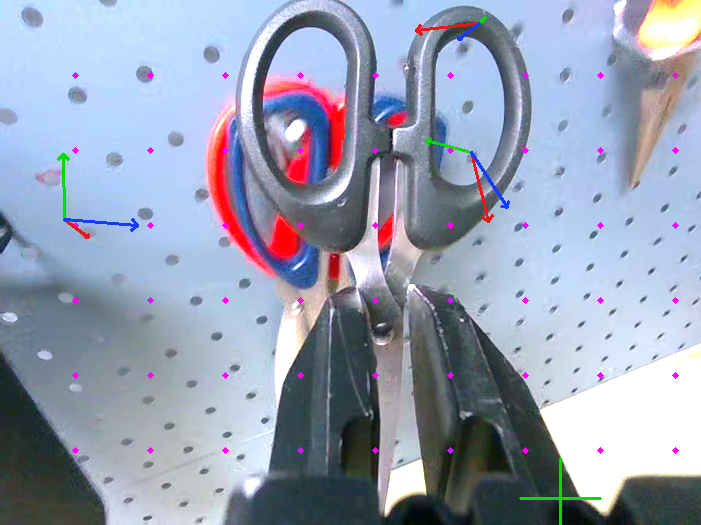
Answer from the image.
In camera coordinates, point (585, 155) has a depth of 219 mm.
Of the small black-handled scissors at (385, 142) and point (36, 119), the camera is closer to the small black-handled scissors at (385, 142).
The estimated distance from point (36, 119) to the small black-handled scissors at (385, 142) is 137 mm.
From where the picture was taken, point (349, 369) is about 72 mm away.
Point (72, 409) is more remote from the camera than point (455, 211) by 131 mm.
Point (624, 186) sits 235 mm from the camera.
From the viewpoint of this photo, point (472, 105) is 191 mm away.
